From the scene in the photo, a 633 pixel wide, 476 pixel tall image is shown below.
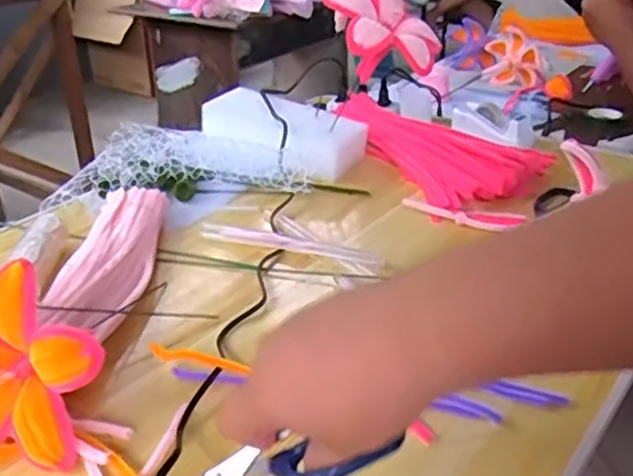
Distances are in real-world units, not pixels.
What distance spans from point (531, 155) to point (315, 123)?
0.25 meters

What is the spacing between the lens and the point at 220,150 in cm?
75.7

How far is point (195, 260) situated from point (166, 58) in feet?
6.58

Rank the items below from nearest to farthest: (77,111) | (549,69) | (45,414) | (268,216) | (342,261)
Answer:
(45,414) < (342,261) < (268,216) < (549,69) < (77,111)

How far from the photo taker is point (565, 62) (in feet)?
4.43

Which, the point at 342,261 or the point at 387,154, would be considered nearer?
the point at 342,261

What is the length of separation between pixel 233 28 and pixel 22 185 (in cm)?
82.5

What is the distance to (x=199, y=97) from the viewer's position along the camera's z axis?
2.46m

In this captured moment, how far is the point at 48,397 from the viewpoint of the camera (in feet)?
1.35

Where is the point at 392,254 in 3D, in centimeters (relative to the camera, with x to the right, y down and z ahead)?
(8.3, 1.8, 74.2)

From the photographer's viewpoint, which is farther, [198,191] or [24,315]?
[198,191]

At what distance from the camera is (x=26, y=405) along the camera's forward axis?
0.41 metres

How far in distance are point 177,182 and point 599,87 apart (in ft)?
2.52

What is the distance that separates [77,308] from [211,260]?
157mm

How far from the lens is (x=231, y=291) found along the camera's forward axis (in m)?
0.59

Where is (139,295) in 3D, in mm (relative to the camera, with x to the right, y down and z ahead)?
(-148, 48, 568)

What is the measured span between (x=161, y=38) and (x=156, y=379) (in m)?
2.17

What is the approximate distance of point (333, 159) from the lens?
2.546 feet

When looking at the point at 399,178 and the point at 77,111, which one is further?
the point at 77,111

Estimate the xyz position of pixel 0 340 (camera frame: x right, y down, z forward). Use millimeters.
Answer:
(-197, 63, 423)

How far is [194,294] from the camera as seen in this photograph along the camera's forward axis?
1.964 feet

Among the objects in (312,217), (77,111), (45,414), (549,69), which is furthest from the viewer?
(77,111)

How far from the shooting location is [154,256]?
63.4 centimetres
